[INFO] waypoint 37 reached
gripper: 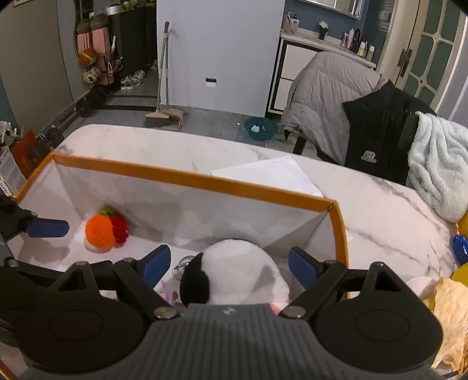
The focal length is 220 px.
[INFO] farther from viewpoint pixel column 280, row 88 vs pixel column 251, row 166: Pixel column 280, row 88.
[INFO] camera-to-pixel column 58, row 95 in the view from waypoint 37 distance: 157 cm.
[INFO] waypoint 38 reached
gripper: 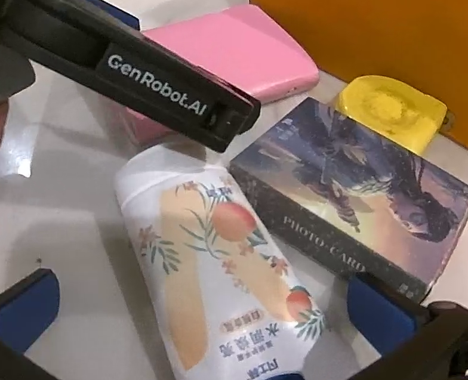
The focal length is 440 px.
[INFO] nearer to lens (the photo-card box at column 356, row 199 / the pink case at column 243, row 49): The photo-card box.
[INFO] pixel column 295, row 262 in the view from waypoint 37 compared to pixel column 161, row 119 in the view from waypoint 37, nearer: Pixel column 295, row 262 in the view from waypoint 37.
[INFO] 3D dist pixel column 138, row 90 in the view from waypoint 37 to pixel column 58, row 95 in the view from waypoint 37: 96 cm.
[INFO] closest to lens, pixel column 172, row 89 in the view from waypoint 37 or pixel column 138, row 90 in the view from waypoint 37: Pixel column 172, row 89 in the view from waypoint 37.
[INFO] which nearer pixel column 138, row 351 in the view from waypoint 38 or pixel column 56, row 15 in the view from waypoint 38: Pixel column 56, row 15 in the view from waypoint 38.
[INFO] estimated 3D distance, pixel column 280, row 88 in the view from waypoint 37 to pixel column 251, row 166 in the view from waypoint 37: 149 cm.
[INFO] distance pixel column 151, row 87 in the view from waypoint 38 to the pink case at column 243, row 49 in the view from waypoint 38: 11 cm.
